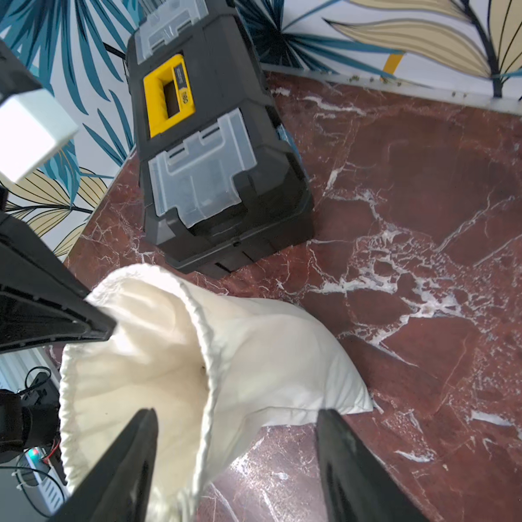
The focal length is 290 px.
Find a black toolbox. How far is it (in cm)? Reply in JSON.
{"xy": [221, 212], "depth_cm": 33.0}
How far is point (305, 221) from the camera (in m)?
0.385
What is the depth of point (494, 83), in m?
0.407
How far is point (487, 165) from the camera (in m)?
0.383
